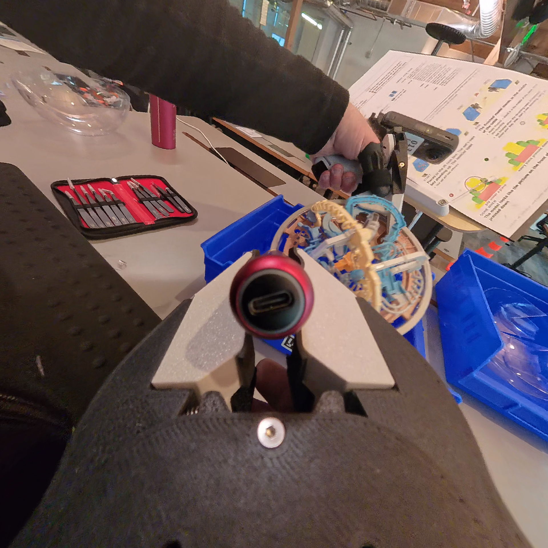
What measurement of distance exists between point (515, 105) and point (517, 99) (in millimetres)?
13

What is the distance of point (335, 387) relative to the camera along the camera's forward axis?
0.07m

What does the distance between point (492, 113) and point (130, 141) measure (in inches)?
30.68

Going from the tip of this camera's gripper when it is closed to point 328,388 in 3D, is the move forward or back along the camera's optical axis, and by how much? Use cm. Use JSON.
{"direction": "back", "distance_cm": 8.5}

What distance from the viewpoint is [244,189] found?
23.44 inches

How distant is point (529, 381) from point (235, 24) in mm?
581

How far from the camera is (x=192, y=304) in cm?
8.9

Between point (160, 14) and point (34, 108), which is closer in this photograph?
point (160, 14)

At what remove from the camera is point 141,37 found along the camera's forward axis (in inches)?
8.01

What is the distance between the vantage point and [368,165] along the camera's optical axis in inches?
12.18

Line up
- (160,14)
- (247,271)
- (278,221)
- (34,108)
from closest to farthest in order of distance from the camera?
(247,271), (160,14), (278,221), (34,108)

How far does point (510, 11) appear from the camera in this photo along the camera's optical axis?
3252 mm

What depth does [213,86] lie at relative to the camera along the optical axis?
0.814 feet

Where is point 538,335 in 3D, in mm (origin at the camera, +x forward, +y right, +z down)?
(445, 513, 119)

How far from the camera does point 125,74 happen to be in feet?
0.74

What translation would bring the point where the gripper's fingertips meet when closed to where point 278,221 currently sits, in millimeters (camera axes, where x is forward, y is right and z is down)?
(254, 8, -79)

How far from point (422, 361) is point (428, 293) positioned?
8.73 inches

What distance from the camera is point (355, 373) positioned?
66mm

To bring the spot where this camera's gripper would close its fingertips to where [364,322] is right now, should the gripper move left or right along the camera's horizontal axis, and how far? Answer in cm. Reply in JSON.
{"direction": "right", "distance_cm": 3.2}

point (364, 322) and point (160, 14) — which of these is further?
point (160, 14)

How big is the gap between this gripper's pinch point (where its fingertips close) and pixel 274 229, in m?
0.26

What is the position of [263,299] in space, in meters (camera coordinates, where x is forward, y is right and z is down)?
(0.062, -0.003, 0.007)

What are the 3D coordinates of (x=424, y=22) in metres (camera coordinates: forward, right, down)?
(4.553, 2.976, -4.988)

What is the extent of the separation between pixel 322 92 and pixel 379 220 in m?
0.17

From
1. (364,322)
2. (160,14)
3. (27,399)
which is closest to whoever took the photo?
(364,322)

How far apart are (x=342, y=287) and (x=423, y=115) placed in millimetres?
521

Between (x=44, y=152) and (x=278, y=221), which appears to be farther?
(x=44, y=152)
